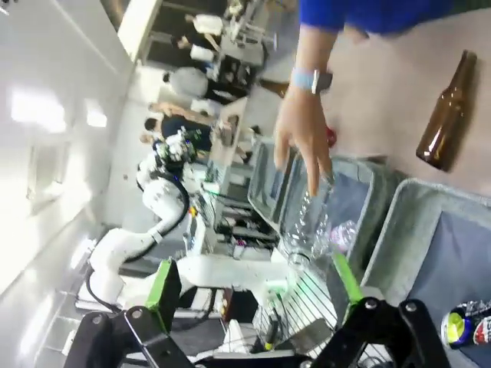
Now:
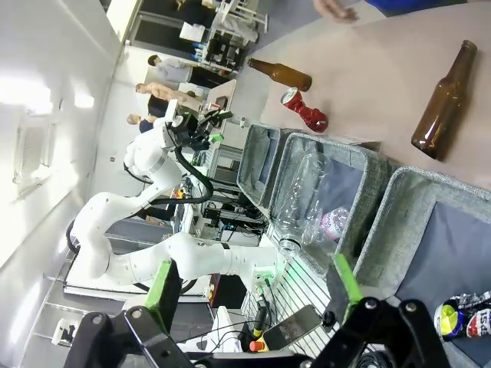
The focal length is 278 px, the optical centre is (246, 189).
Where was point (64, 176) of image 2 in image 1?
[77, 193]
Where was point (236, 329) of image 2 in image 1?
[248, 342]
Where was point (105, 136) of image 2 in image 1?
[118, 154]
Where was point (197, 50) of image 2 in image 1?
[208, 70]
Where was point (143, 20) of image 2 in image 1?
[155, 40]
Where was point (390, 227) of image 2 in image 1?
[396, 238]
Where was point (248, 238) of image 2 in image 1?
[261, 254]
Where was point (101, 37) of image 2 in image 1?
[113, 56]
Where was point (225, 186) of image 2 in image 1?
[236, 203]
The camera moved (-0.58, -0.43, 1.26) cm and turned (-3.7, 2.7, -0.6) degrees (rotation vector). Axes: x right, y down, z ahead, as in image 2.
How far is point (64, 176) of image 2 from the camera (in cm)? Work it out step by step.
Match in image 1: (77, 193)
Lens distortion: too large to triangulate
Depth by eye: about 339.6 cm
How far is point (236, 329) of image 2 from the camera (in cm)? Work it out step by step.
Match in image 1: (248, 342)
Lens distortion: too large to triangulate
Depth by eye: about 106.4 cm
